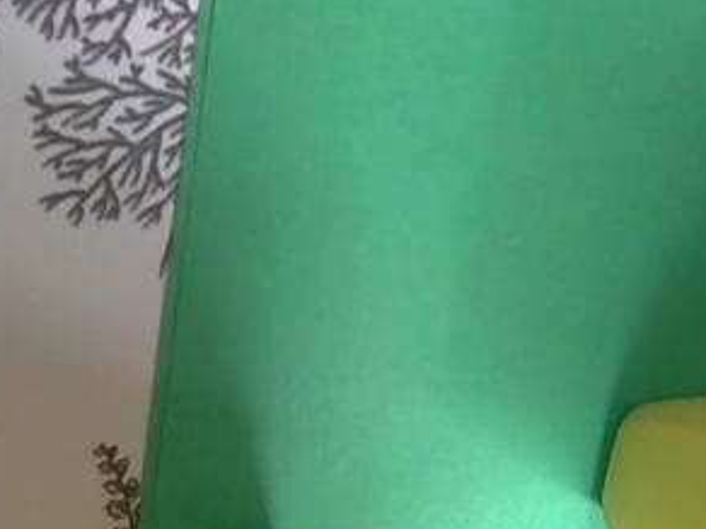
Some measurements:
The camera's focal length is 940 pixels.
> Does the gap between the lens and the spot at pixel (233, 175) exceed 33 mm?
Yes
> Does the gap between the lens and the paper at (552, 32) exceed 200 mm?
No
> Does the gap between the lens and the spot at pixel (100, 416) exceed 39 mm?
Yes
